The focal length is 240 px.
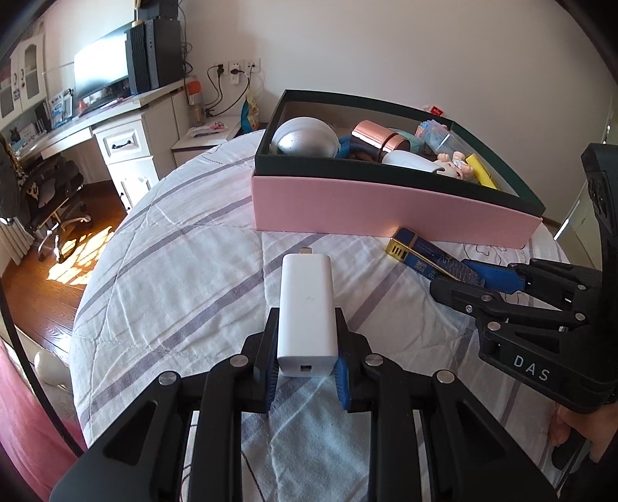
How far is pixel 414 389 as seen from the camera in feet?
0.21

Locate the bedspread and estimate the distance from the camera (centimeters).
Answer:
[174, 270], 13.8 centimeters

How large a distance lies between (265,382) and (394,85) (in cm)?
145.0

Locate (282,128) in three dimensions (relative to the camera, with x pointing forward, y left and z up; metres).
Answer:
(0.150, 0.014, 0.088)

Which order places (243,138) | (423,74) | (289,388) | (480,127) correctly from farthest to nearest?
(480,127)
(423,74)
(243,138)
(289,388)

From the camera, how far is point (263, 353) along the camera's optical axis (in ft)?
0.27

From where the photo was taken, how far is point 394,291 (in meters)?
0.14

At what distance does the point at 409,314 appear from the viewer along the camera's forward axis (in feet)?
0.43

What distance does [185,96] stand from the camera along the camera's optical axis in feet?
2.97

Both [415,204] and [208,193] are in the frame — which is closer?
[415,204]

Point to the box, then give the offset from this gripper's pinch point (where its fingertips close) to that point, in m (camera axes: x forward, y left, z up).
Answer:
[386, 207], offset (0.023, -0.057, 0.067)

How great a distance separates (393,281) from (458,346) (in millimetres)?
62

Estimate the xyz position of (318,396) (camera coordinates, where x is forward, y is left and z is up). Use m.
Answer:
(0.098, -0.007, -0.067)

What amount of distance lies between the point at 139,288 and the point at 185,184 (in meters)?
0.12

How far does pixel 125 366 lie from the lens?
9.3 cm

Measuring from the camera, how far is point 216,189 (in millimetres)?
198

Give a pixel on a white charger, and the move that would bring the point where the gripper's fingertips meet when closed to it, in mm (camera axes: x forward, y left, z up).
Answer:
(306, 313), offset (-40, -1, 12)

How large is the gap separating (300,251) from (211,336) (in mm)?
78

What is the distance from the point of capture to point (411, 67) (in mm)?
907

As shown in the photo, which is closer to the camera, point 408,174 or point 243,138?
point 408,174
